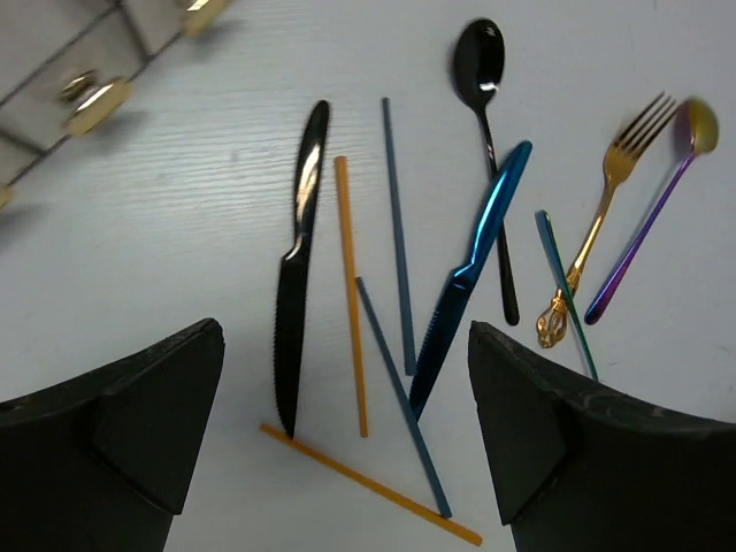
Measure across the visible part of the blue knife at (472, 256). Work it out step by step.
Actual size ≈ 19.7 cm
Edges: (410, 403), (521, 142)
Size in the image = √((521 − 410)² + (403 − 142)²) = 284 px
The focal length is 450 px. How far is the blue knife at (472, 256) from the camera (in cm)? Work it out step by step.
Depth = focal length × actual size / size in the image = 450 × 19.7 / 284 = 31.2 cm
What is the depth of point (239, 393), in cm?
28.8
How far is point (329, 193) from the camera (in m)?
0.295
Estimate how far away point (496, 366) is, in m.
0.116
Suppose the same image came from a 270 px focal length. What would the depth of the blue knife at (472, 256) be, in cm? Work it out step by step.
Depth = focal length × actual size / size in the image = 270 × 19.7 / 284 = 18.7 cm
